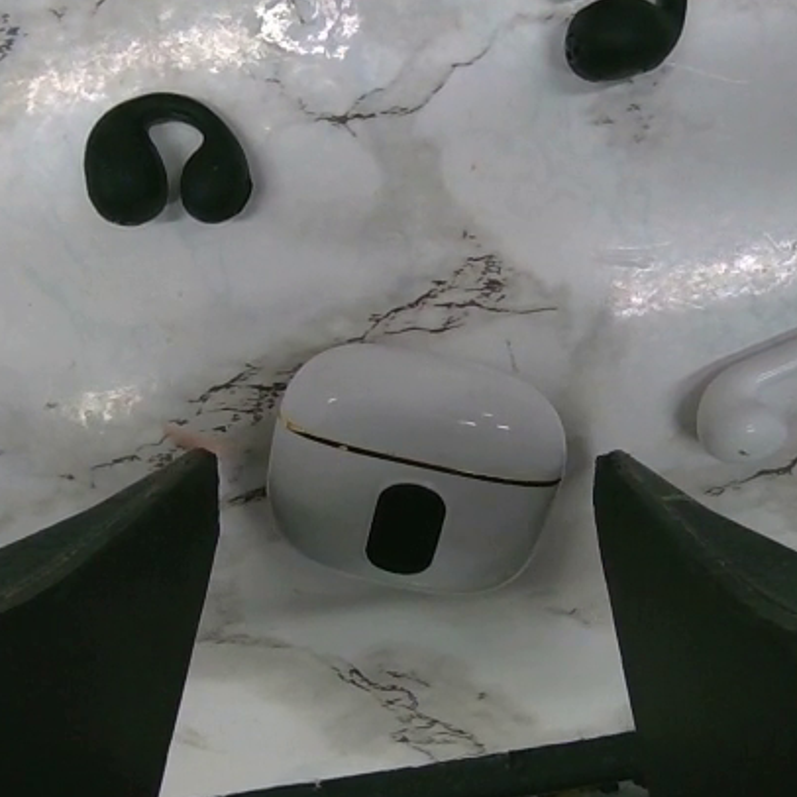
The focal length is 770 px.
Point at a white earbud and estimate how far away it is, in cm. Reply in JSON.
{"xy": [737, 426], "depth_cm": 14.7}
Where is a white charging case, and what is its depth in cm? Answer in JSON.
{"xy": [419, 462], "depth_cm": 13.8}
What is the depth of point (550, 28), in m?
0.133
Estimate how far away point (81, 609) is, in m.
0.092
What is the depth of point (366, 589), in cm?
16.8
